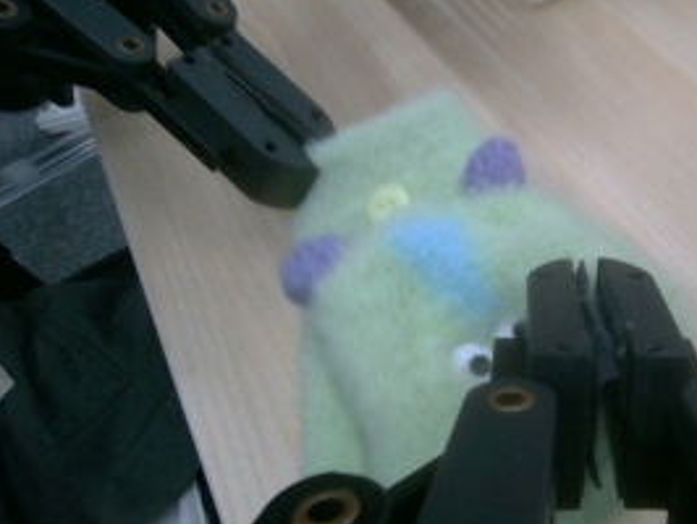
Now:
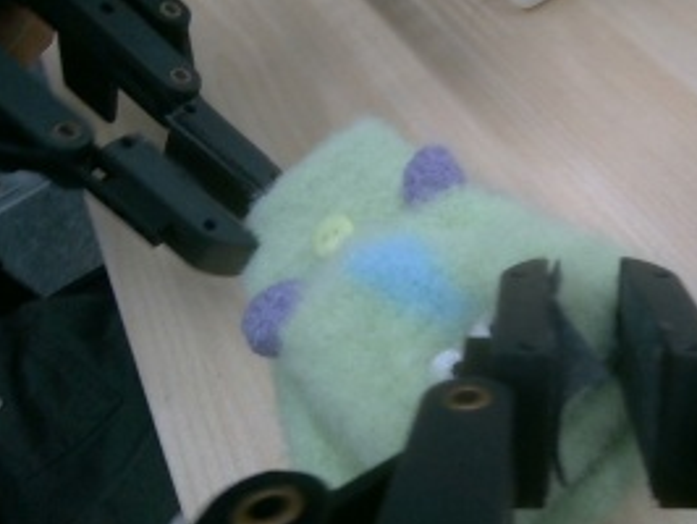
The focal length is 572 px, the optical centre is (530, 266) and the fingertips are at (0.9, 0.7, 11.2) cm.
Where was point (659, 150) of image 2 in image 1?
[665, 139]
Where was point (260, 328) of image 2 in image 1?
[297, 277]
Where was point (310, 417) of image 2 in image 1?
[327, 374]
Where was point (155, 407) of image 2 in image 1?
[178, 379]
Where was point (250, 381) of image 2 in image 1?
[270, 352]
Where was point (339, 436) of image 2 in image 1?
[351, 400]
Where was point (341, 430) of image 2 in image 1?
[354, 396]
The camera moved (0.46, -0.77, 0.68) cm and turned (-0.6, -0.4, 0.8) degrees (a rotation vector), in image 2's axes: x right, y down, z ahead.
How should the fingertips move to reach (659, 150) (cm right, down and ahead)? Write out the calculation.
In image 1: (665, 139)
Lens distortion: small
With the camera's turn undone = (665, 139) rotated by (0.6, 0.4, -0.8) degrees = (668, 131)
Disparity in y = 131 - 150 = -19 px
Pixels from centre = 131 - 266 = -135 px
Depth = (focal length × move down - pixels from centre × move ahead) / disparity = (572 × (-0.77) - (-135) × 0.68) / (-19) = (-440.44 - (-91.8)) / (-19) = -348.64 / (-19) = 18.3 cm
Right of the camera = (x - centre x) × depth / focal length = (659 - 530) × 18.3 / 572 = 4.1 cm
Down from the camera = (y - centre y) × depth / focal length = (150 - 266) × 18.3 / 572 = -3.7 cm
Offset = (right, down, depth) - fingertips = (4.1, -3.7, 18.3) - (0.9, 0.7, 11.2) = (3.2, -4.4, 7.1) cm
Would closing now pinch that exact spot? no
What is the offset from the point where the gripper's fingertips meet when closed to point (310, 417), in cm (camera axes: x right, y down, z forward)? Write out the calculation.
In image 1: (327, 374)
Lens distortion: small
With the camera's turn undone = (327, 374) rotated by (0.6, 0.4, -0.8) degrees = (333, 370)
Disparity in y = 370 - 417 = -47 px
Pixels from centre = 370 - 266 = 104 px
Depth = (focal length × move down - pixels from centre × move ahead) / disparity = (572 × (-0.77) - 104 × 0.68) / (-47) = (-440.44 - 70.72) / (-47) = -511.16 / (-47) = 10.9 cm
Right of the camera = (x - centre x) × depth / focal length = (310 - 530) × 10.9 / 572 = -4.2 cm
Down from the camera = (y - centre y) × depth / focal length = (417 - 266) × 10.9 / 572 = 2.9 cm
Offset = (right, down, depth) - fingertips = (-4.2, 2.9, 10.9) - (0.9, 0.7, 11.2) = (-5.1, 2.2, -0.3) cm
Would closing now pinch that exact spot? no
